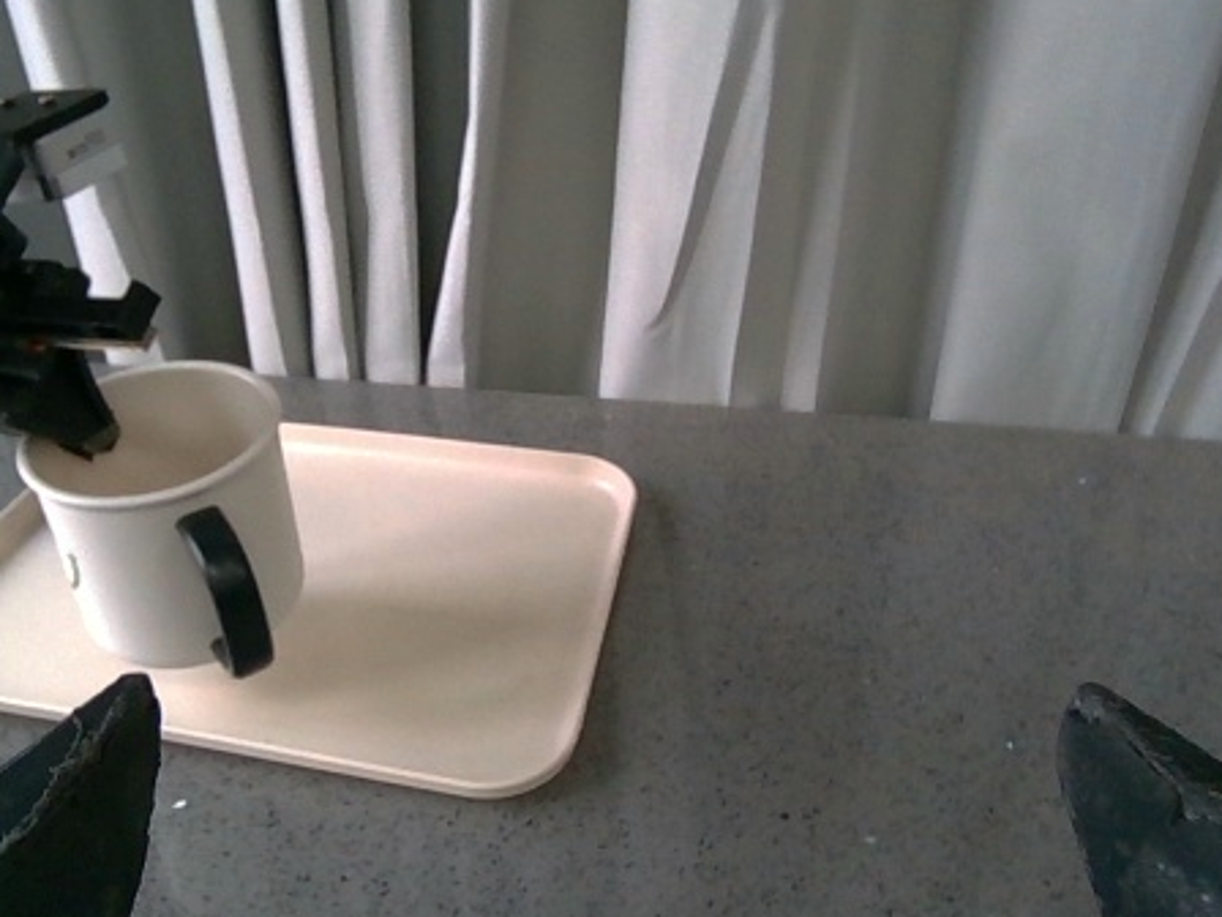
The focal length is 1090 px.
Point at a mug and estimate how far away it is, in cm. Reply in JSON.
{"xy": [173, 525], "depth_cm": 36.9}
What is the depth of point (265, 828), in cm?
38.5
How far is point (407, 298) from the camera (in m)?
0.634
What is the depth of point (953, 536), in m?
0.525
